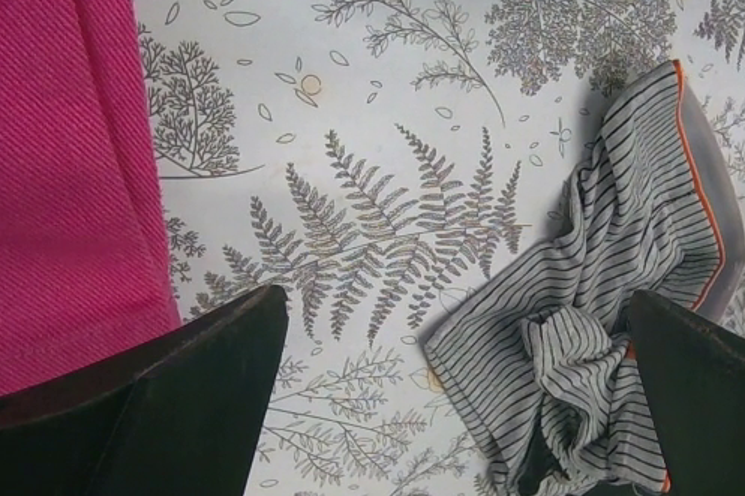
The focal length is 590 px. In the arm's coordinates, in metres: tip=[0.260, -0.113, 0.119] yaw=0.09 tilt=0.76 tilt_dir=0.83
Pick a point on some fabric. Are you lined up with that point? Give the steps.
Fabric: at (81, 286)
Where the gripper would land if lowered vertically: (307, 192)
Gap right in the image ≈ -0.079 m
Gap up in the image ≈ -0.009 m
Image right, in the arm's axes = (cos(yaw), sin(yaw)) = (cos(0.09), sin(0.09)) = (0.996, 0.090)
Image up, in the arm's axes = (-sin(yaw), cos(yaw)) = (-0.090, 0.996)
Move = gap right × image right + gap up × image up = -0.079 × (0.996, 0.090) + (-0.009) × (-0.090, 0.996) = (-0.078, -0.016) m
Target = tip + move = (0.260, -0.113) + (-0.078, -0.016) = (0.182, -0.129) m
Distance to move = √((-0.078)² + (-0.016)²) = 0.080 m
Lined up (within 0.02 m)? 0.080 ≥ 0.02, so no
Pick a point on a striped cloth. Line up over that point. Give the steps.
Striped cloth: at (579, 417)
Where the gripper would land if lowered vertically: (307, 192)
Gap right in the image ≈ 0.140 m
Gap up in the image ≈ -0.159 m
Image right, in the arm's axes = (cos(yaw), sin(yaw)) = (cos(0.09), sin(0.09)) = (0.996, 0.090)
Image up, in the arm's axes = (-sin(yaw), cos(yaw)) = (-0.090, 0.996)
Move = gap right × image right + gap up × image up = 0.140 × (0.996, 0.090) + (-0.159) × (-0.090, 0.996) = (0.154, -0.146) m
Target = tip + move = (0.260, -0.113) + (0.154, -0.146) = (0.414, -0.259) m
Distance to move = √(0.154² + (-0.146)²) = 0.212 m
Lined up before moving (within 0.02 m)? 0.212 ≥ 0.02, so no
